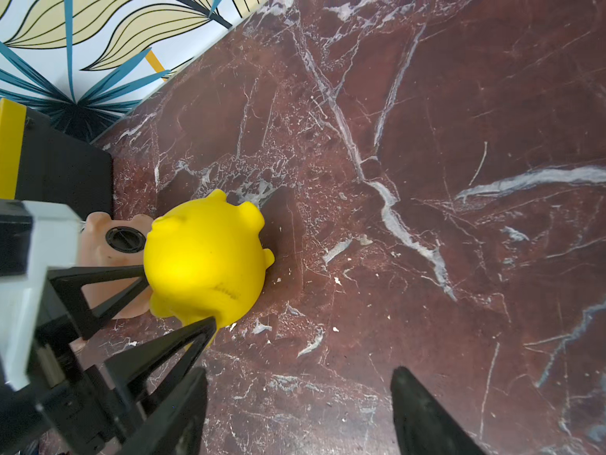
The separation between the fingertips and the yellow piggy bank seen at (x=208, y=260) measures 13.2 cm.
